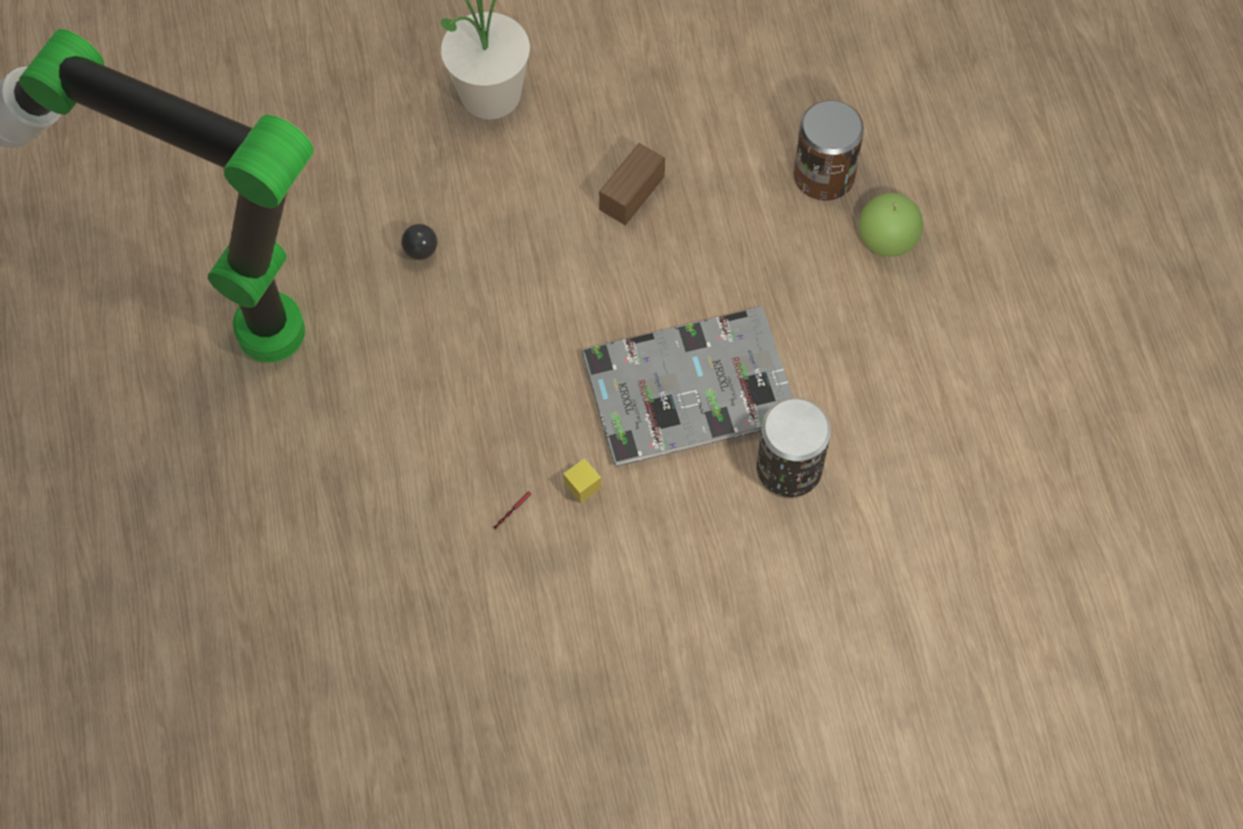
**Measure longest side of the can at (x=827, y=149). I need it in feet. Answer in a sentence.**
The real-world length of the can at (x=827, y=149) comes to approximately 0.4 ft.

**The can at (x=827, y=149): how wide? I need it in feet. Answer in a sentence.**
In reality, the can at (x=827, y=149) is 0.2 ft wide.

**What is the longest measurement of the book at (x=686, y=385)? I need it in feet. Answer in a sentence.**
In real life, the book at (x=686, y=385) is about 0.7 ft long.

